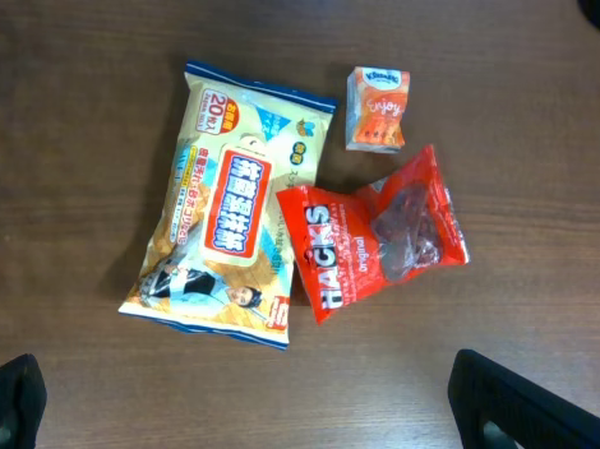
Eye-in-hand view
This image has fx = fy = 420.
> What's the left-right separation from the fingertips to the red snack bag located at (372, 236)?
0.102 meters to the right.
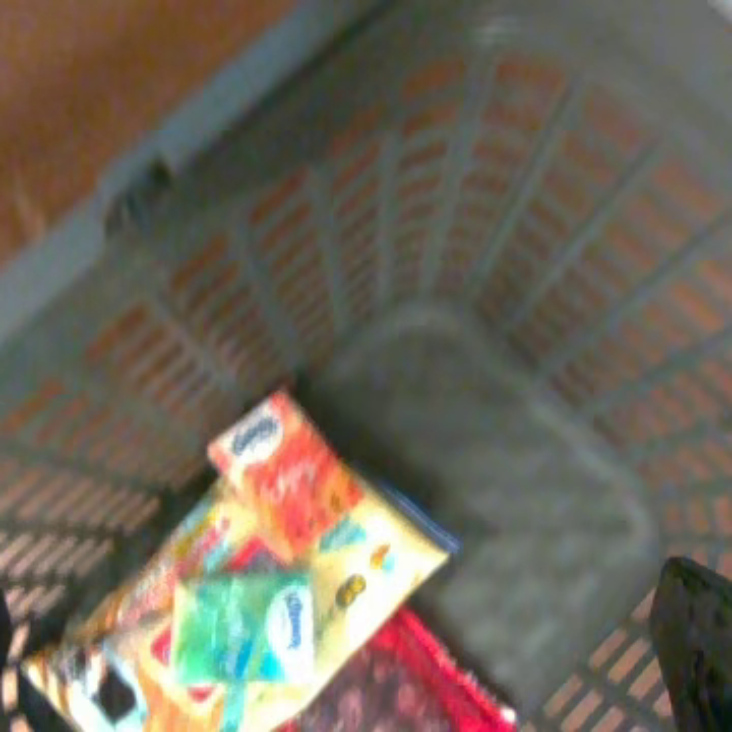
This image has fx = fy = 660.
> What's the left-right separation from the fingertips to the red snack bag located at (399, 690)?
0.036 meters to the right.
